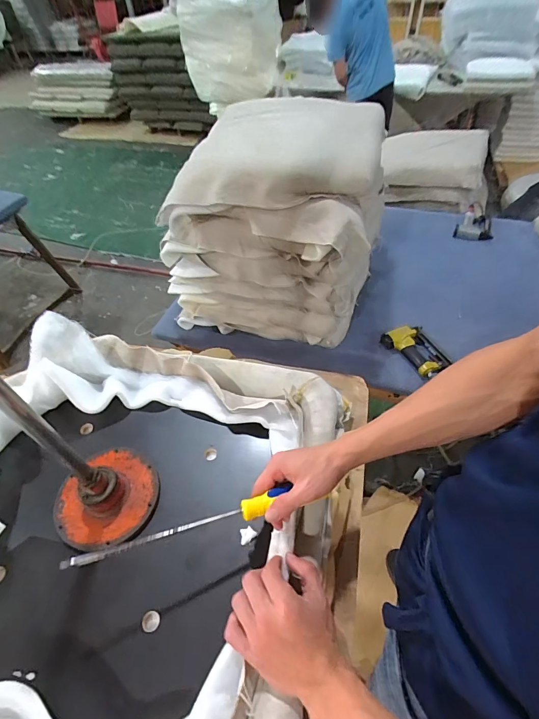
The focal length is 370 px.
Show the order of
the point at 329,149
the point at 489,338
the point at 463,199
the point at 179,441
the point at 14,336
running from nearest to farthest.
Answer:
the point at 179,441 → the point at 329,149 → the point at 489,338 → the point at 463,199 → the point at 14,336

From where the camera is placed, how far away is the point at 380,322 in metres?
1.192

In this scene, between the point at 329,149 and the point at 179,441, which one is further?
the point at 329,149

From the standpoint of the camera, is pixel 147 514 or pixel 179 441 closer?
pixel 147 514

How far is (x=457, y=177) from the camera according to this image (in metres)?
1.858

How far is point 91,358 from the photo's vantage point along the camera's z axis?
2.058 ft

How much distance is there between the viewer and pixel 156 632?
434 mm

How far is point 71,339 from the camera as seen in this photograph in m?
0.659

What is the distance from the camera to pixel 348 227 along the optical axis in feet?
2.762

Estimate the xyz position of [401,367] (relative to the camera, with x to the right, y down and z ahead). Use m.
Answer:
(0.383, 0.023, 1.066)

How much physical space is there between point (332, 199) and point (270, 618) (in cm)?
79.7

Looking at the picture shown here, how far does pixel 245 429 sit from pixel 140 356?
238 mm

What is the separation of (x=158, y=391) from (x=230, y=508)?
0.235m

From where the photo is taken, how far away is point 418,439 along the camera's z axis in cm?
42.7

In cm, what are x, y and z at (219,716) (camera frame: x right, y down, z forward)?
(-4.8, 34.2, 35.4)

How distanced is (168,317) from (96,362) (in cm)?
62.3

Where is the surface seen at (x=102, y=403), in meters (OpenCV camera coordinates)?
(-0.275, 0.073, 0.606)

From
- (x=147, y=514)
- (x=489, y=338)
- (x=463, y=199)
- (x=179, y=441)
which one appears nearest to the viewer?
(x=147, y=514)

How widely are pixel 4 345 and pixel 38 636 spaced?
231.0 centimetres

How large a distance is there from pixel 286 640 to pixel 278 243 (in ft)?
2.576

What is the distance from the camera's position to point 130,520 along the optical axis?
51.0cm

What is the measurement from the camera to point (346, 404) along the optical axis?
649 mm

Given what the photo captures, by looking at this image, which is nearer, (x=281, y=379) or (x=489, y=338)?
(x=281, y=379)
